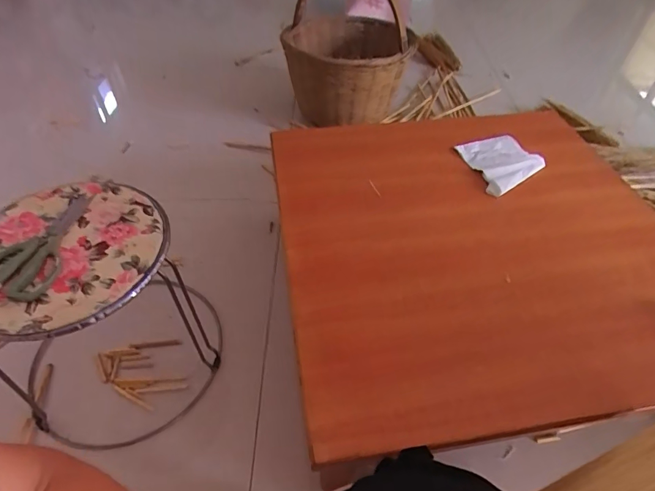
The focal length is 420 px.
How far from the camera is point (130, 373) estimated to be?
811mm

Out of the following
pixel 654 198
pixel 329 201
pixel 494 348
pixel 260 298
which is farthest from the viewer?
pixel 654 198

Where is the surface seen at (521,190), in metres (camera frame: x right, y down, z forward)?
(0.379, -0.107, 0.817)

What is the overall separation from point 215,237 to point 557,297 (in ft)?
2.69

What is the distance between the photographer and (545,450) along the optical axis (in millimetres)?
711

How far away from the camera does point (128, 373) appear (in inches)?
31.92

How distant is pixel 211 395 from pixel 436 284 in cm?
47.8

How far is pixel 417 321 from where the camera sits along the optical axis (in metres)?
0.61

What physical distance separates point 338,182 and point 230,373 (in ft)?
1.42

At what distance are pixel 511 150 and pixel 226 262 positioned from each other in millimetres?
737

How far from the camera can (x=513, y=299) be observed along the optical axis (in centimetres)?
63.0

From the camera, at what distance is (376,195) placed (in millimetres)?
786

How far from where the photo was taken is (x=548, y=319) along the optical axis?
60.2cm

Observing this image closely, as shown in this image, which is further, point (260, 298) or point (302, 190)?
point (260, 298)

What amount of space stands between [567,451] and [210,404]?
2.092 ft

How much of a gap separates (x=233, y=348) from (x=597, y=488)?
628 mm

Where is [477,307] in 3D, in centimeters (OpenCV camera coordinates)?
(22.4, 9.2, 62.6)

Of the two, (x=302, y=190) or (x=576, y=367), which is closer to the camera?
(x=576, y=367)

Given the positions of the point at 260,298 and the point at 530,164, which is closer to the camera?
the point at 530,164

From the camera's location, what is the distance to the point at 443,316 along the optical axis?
2.022ft

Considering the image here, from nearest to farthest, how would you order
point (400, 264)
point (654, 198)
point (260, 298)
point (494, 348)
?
point (494, 348)
point (400, 264)
point (260, 298)
point (654, 198)

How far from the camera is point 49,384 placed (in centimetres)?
79.6

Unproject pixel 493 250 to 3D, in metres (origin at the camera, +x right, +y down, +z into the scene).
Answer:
(0.278, 0.009, 0.702)
